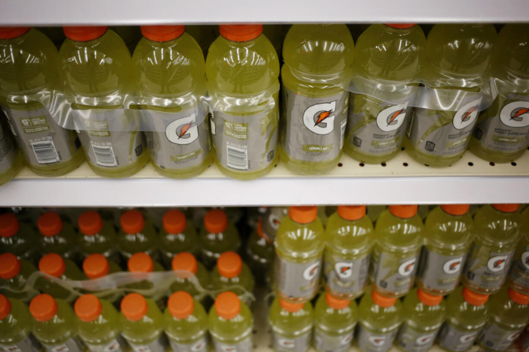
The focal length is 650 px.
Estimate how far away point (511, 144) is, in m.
0.884
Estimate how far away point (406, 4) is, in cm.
68.3
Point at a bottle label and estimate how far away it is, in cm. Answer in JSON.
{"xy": [313, 126], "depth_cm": 83.2}
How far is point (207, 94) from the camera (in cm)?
83.0
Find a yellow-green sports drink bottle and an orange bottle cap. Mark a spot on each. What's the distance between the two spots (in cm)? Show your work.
Yellow-green sports drink bottle: pixel (244, 100), depth ≈ 81.8 cm
Orange bottle cap: pixel (162, 32), depth ≈ 76.6 cm
Offset across the image ≈ 12.1 cm
Depth offset = 81.8 - 76.6 = 5.2 cm
Straight-line distance = √(offset across the image² + depth offset²) = √(12.1² + 5.2²) = 13.2 cm
